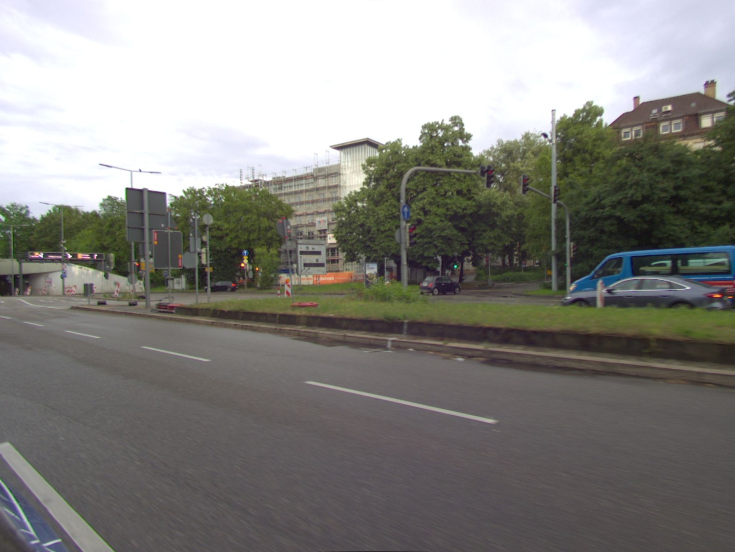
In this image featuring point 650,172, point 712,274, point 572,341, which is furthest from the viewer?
point 650,172

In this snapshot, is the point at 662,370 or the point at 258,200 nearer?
the point at 662,370

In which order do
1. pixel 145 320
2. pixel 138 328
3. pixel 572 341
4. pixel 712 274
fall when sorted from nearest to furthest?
pixel 572 341 → pixel 712 274 → pixel 138 328 → pixel 145 320

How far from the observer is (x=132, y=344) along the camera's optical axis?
41.5 feet

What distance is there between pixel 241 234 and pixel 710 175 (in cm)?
5200

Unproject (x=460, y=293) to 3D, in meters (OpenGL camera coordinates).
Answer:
(9.82, -1.78, -47.91)

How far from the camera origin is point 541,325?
9.47 metres

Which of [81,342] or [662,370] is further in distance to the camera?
[81,342]

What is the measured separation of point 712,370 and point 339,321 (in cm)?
830

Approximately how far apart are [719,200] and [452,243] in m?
25.4

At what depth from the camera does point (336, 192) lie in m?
78.2

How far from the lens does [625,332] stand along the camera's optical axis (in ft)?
26.5

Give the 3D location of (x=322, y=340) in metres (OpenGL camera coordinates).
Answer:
(-1.14, -1.60, -11.79)

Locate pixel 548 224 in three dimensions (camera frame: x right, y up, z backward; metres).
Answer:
(13.45, 3.68, -33.70)

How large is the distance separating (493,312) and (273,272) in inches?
1557

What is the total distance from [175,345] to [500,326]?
27.3ft

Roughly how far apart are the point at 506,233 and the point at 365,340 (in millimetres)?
41281

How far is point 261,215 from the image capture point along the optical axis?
6219 centimetres

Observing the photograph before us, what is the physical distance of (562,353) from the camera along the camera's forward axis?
8203mm

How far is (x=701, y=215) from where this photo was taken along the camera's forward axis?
25426 mm

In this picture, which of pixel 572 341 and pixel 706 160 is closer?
pixel 572 341

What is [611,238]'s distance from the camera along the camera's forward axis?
90.3ft

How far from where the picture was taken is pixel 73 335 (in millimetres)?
15417
